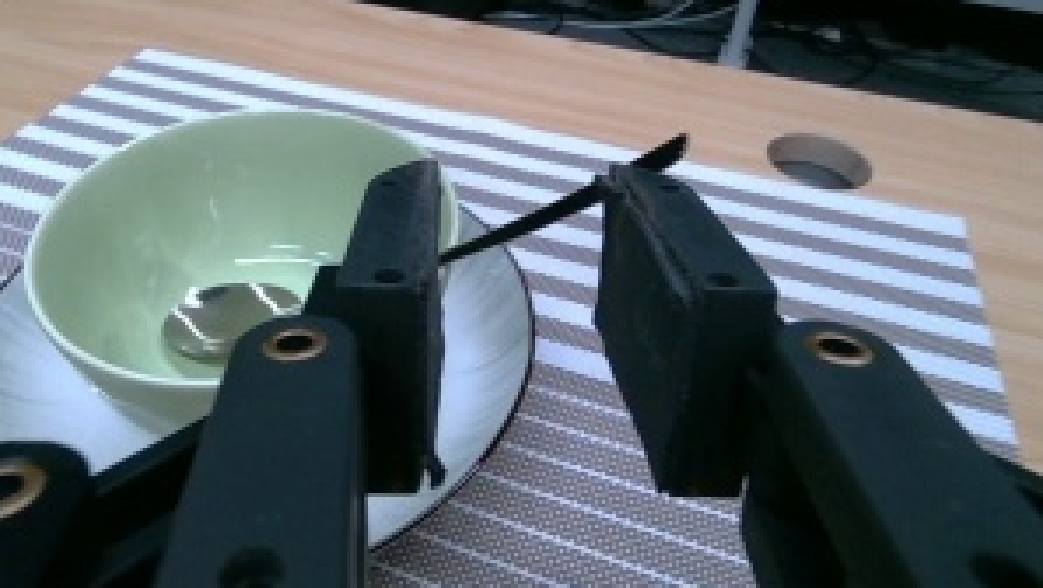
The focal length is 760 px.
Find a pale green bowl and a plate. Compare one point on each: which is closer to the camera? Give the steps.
Pale green bowl: pixel (218, 204), depth ≈ 27.0 cm
Plate: pixel (22, 400), depth ≈ 23.7 cm
Comparison: 23.7 < 27.0
Closer: plate
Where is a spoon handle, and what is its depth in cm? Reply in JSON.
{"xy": [540, 215], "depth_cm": 18.5}
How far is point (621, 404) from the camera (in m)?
0.258
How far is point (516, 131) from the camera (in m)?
0.392
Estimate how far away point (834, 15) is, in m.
1.976
